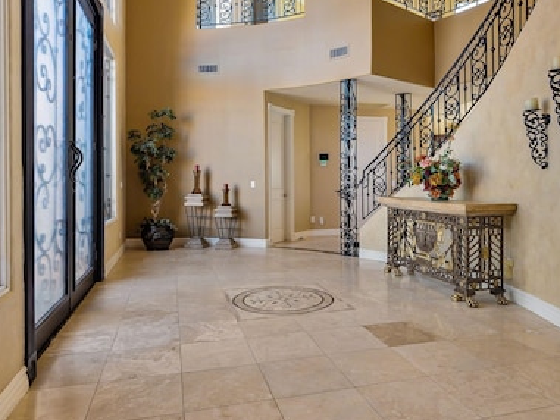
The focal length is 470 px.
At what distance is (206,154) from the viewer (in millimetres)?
8476

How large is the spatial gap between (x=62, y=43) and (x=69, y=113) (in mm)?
613

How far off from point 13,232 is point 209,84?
20.7 feet

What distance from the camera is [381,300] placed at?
15.3 feet

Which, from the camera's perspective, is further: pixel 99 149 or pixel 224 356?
pixel 99 149

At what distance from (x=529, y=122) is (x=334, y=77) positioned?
12.8ft

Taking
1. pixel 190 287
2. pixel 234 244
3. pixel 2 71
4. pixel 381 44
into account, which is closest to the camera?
pixel 2 71

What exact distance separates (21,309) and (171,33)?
6838 mm

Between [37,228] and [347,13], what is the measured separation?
5.59 m

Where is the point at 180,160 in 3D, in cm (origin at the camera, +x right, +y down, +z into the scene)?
(-182, -91, 854)

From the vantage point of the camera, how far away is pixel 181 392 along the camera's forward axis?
271 cm

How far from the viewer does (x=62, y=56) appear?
401 centimetres

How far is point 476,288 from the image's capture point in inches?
184

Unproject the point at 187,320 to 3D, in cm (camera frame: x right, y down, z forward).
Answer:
(-78, 93, 405)

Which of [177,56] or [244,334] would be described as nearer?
[244,334]

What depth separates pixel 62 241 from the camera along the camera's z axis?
4074 mm

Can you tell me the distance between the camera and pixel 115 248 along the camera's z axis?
267 inches

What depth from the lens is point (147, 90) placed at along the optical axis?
8423mm

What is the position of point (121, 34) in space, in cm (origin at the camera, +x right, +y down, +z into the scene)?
(-264, -294, 769)

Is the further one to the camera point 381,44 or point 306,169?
point 306,169

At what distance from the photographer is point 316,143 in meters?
9.98

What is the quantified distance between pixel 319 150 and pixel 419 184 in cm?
446

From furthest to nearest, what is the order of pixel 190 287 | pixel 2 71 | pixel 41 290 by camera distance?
pixel 190 287 → pixel 41 290 → pixel 2 71
